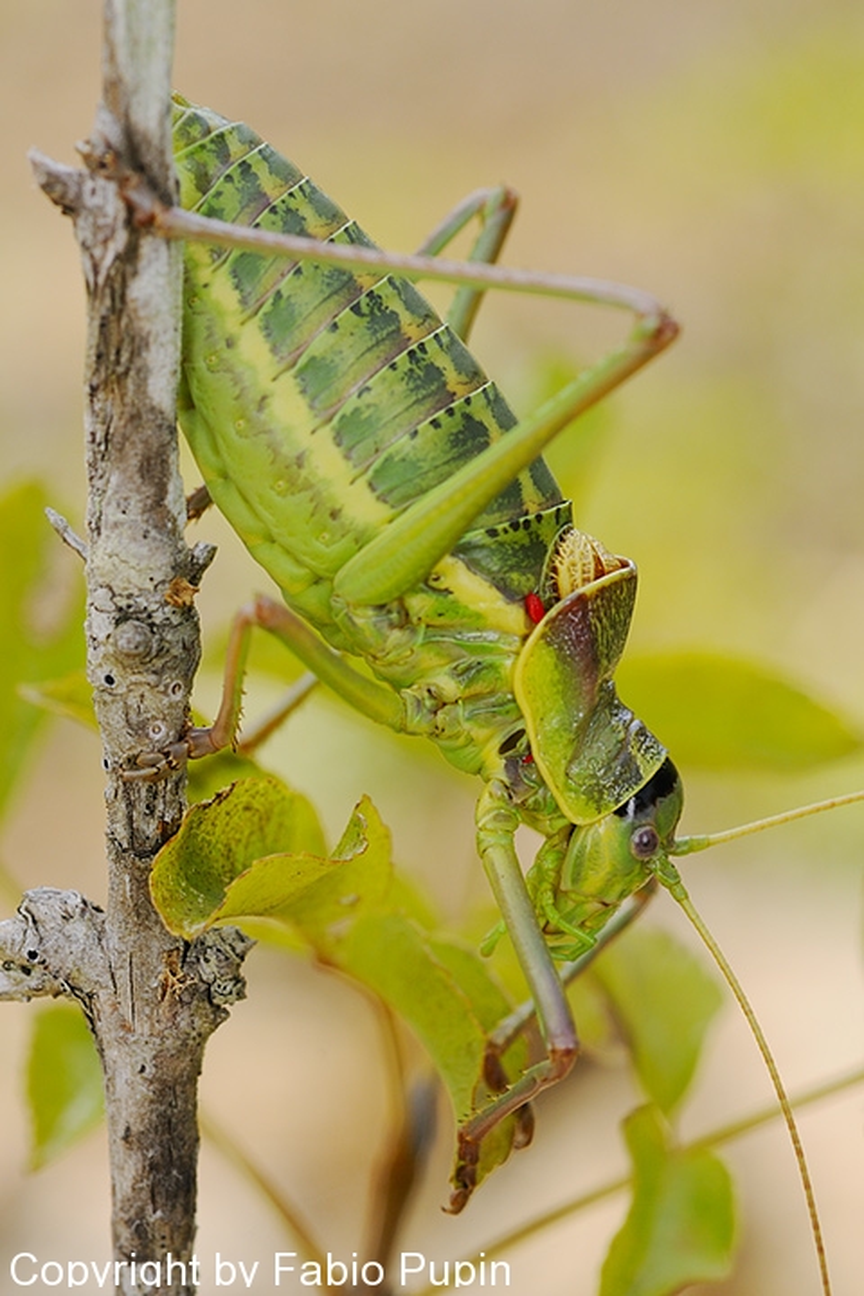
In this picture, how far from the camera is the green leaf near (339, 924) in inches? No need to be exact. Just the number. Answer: 3
